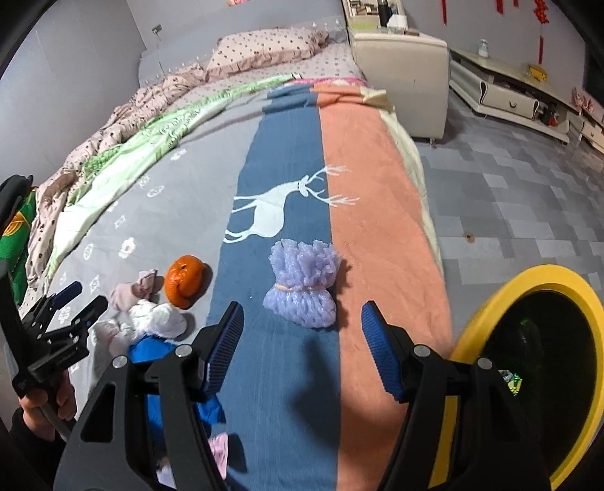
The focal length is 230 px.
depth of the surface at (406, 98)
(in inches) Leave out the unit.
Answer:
34.3
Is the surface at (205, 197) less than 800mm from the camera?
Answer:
Yes.
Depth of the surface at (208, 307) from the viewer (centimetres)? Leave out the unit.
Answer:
22.3
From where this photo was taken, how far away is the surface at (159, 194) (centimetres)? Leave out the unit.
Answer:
39.5
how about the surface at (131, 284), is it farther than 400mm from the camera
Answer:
No.
